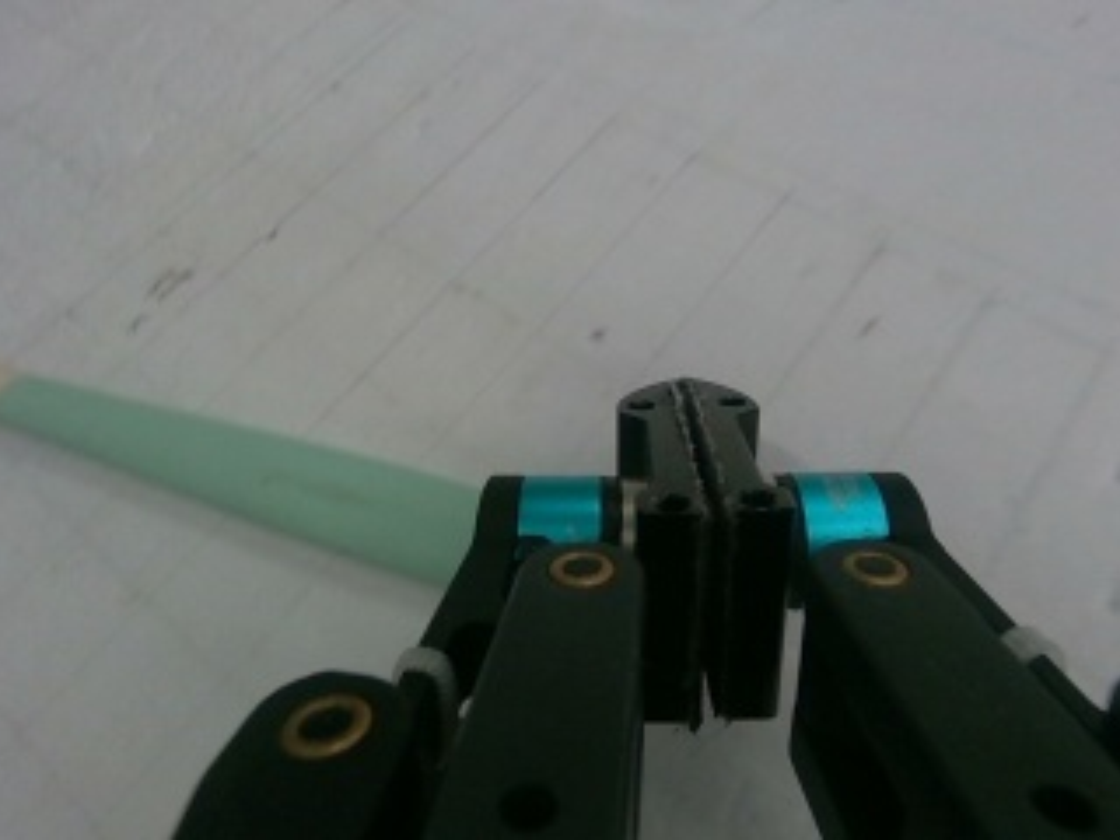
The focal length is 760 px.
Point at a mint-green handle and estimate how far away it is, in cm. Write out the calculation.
Location: (383, 512)
Opposite edges: (217, 507), (243, 427)
Size in pixels = sqrt((243 - 217)^2 + (507 - 427)^2) = 84 px
True size ≈ 1.4 cm
Depth = focal length * true size / size in pixels = 760 * 1.4 / 84 = 12.7 cm
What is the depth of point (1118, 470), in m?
0.109
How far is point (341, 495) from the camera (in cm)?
11.9
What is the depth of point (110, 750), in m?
0.105
